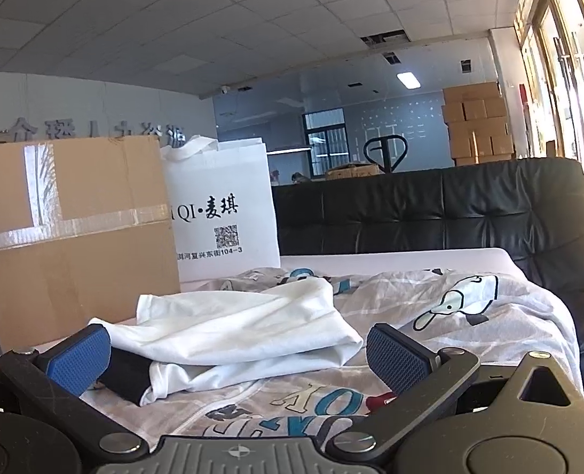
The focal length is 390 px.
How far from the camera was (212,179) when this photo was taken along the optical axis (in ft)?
2.404

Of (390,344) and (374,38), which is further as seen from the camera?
(374,38)

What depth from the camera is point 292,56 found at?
4.935 metres

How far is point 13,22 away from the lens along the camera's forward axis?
95.77 inches

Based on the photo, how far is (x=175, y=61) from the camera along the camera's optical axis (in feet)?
14.463

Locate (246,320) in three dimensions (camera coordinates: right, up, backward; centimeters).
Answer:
(-4.7, -8.8, -41.1)

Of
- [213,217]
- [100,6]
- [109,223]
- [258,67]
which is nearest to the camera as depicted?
[109,223]

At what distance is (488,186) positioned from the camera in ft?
5.003

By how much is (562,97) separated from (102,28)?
170.78 inches

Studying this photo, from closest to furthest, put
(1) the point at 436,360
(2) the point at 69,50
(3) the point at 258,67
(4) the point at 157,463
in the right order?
1. (4) the point at 157,463
2. (1) the point at 436,360
3. (2) the point at 69,50
4. (3) the point at 258,67

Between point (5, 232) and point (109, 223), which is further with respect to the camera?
point (109, 223)

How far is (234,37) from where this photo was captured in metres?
4.045

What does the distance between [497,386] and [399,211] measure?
169.1cm

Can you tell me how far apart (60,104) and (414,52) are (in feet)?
15.388

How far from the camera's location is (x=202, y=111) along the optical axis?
6035 mm

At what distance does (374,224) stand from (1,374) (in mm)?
1753

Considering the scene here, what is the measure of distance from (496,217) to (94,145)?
1497 millimetres

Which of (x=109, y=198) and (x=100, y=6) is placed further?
(x=100, y=6)

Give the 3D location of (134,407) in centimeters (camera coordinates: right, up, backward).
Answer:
(-12.1, -13.7, -27.8)

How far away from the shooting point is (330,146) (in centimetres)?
596.1

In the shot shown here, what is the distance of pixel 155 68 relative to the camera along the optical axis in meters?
4.522

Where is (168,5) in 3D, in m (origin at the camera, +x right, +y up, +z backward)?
(-1.039, 2.086, -3.018)

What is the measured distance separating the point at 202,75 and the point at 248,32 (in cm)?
142.7
